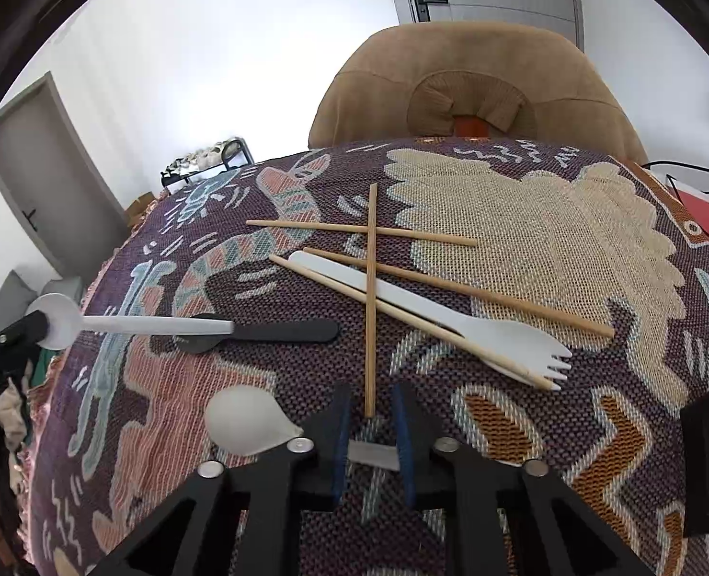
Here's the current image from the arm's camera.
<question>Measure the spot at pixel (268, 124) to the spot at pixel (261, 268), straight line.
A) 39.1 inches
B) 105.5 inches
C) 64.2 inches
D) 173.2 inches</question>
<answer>C)</answer>
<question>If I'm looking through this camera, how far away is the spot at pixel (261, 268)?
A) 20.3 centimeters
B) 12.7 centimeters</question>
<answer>A)</answer>
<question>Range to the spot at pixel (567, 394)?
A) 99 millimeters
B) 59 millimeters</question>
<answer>A)</answer>
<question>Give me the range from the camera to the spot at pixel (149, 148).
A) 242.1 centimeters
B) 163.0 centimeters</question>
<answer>B)</answer>
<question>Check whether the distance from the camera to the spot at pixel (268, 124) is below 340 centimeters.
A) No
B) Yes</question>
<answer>B)</answer>
